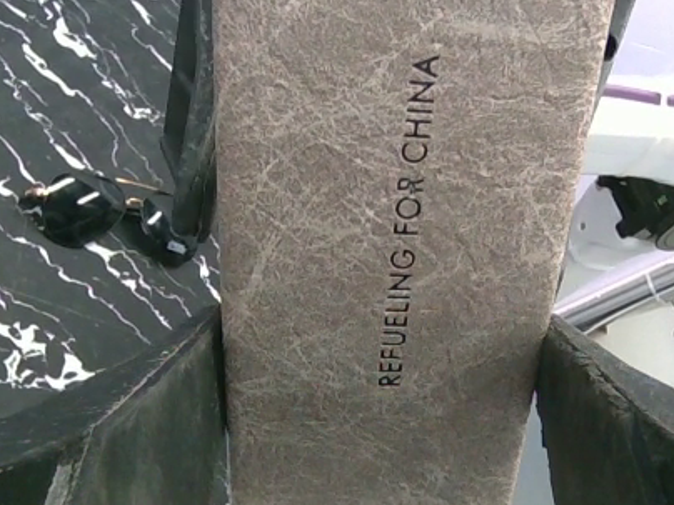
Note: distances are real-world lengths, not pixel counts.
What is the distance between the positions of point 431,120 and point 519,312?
0.042 m

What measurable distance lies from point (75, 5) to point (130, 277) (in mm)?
278

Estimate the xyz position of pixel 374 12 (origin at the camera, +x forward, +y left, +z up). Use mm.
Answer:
(98, -6, 36)

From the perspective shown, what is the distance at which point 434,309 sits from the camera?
0.401 feet

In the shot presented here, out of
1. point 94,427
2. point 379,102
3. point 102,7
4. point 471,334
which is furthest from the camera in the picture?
point 102,7

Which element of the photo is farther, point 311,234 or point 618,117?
point 618,117

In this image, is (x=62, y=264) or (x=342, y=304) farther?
(x=62, y=264)

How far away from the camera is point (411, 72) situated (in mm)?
102

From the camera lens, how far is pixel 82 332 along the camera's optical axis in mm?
459

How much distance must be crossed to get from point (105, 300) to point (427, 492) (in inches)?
15.35

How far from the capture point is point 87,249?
19.43 inches

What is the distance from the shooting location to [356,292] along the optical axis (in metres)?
0.121

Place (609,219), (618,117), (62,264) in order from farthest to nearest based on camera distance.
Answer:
(609,219), (62,264), (618,117)

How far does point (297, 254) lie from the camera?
0.385 ft

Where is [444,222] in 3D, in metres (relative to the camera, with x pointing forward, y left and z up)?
(0.114, -0.019, 0.005)

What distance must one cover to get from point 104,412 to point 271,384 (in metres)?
0.045

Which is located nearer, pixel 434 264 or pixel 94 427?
pixel 94 427

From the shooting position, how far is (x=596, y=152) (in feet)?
1.264

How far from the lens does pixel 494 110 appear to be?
0.345 ft

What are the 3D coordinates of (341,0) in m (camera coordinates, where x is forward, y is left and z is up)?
(0.098, -0.001, 0.038)

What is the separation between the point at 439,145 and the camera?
0.108 metres

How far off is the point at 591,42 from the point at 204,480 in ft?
0.329

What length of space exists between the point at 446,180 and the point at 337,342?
38 millimetres
